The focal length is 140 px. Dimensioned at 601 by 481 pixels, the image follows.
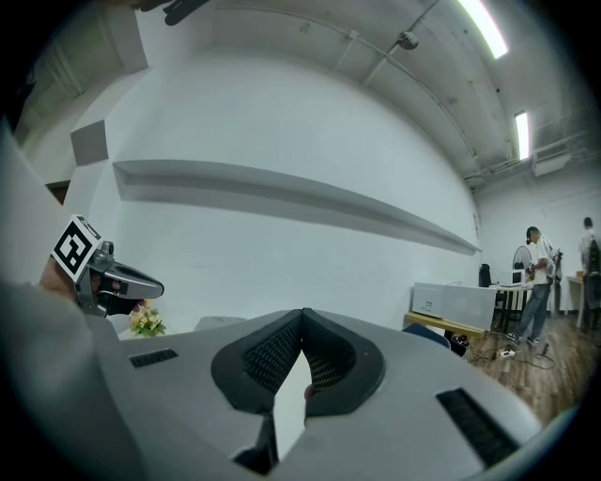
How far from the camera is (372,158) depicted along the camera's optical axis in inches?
30.53

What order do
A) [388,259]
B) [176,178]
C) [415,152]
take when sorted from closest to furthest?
[176,178]
[388,259]
[415,152]

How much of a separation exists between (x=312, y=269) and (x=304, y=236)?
17.6 cm

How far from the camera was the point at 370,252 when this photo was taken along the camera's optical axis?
866 mm

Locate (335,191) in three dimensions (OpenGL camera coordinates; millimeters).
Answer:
(171, 246, -686)

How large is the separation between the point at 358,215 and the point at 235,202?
720 mm

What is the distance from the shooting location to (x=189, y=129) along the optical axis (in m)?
0.461

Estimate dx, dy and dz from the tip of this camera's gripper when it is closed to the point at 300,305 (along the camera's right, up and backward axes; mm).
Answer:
(2, -283, -580)

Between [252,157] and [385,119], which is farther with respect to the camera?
[385,119]

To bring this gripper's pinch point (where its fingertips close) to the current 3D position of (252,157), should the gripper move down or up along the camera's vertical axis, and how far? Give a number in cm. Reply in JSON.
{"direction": "up", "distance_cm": 40.3}

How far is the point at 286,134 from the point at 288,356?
800mm

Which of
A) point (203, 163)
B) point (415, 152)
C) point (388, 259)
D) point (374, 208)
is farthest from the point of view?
point (415, 152)

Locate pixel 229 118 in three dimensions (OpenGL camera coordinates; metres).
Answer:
(-0.355, 0.596, -0.528)

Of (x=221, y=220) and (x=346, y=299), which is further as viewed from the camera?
(x=346, y=299)

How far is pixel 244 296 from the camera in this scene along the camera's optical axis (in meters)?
0.609

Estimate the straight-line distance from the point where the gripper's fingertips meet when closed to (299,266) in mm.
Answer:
606

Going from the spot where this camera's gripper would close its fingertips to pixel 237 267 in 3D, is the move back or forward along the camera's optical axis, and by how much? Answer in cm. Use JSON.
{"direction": "forward", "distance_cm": 50.8}

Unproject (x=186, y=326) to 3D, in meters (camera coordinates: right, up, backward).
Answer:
(-0.545, -0.409, -0.499)

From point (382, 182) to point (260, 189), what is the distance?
71.4cm

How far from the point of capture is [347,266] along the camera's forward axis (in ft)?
2.617

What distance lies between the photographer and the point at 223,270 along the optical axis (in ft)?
1.943

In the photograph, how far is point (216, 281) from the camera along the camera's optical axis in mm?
576

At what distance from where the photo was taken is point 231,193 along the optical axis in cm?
63.8

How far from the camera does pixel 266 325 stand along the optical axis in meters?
0.076

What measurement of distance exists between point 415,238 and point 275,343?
56.29 inches

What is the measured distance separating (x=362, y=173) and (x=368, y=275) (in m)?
0.619

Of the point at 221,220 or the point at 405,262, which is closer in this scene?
the point at 221,220
